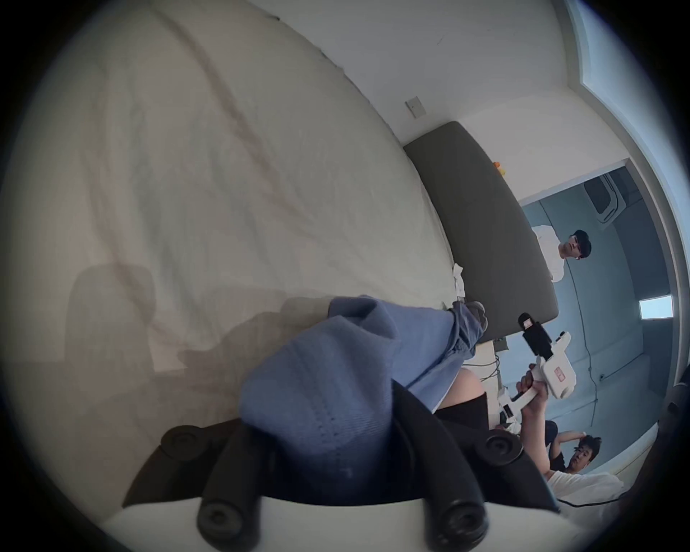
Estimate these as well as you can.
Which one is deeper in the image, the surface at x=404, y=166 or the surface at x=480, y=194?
Looks like the surface at x=480, y=194.
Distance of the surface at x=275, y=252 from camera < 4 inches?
No.
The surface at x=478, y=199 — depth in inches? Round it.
37 inches, roughly.
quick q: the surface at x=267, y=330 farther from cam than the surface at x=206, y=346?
Yes.
